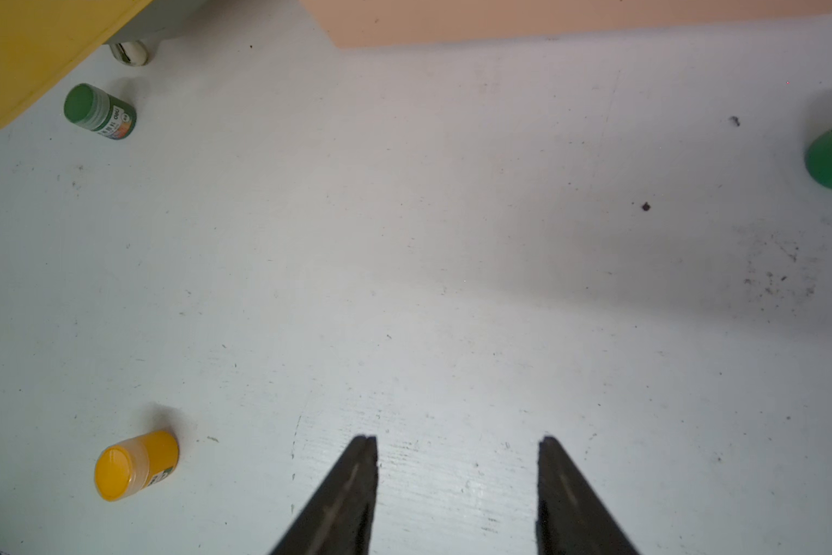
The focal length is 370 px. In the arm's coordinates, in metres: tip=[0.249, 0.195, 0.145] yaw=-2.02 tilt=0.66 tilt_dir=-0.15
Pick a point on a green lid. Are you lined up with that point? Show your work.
Green lid: at (78, 105)
Where the gripper would land if lowered straight down: (497, 372)
Gap right in the picture ~ -0.337 m
Gap up in the picture ~ 0.187 m
Picture right, in the arm's axes = (cos(yaw), sin(yaw)) = (cos(-2.02), sin(-2.02)) = (-0.434, -0.901)
Picture up, in the arm's axes = (-sin(yaw), cos(yaw)) = (0.901, -0.434)
Move = gap right * picture right + gap up * picture up = -0.337 * (-0.434, -0.901) + 0.187 * (0.901, -0.434) = (0.315, 0.222) m
Target = tip + move = (0.249, 0.195) + (0.315, 0.222) = (0.564, 0.417) m
Distance to move = sqrt(0.315**2 + 0.222**2) = 0.385 m
Lined up (within 0.02 m)? 0.385 >= 0.02, so no
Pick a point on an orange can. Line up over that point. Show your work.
Orange can: at (136, 462)
Where the gripper would land if lowered straight down: (497, 372)
Gap right in the picture ~ -0.240 m
Gap up in the picture ~ -0.060 m
Picture right, in the arm's axes = (cos(yaw), sin(yaw)) = (cos(-2.02), sin(-2.02)) = (-0.434, -0.901)
Picture up, in the arm's axes = (-sin(yaw), cos(yaw)) = (0.901, -0.434)
Move = gap right * picture right + gap up * picture up = -0.240 * (-0.434, -0.901) + (-0.060) * (0.901, -0.434) = (0.050, 0.242) m
Target = tip + move = (0.249, 0.195) + (0.050, 0.242) = (0.299, 0.437) m
Distance to move = sqrt(0.050**2 + 0.242**2) = 0.247 m
Lined up before the move (within 0.02 m)? 0.247 >= 0.02, so no
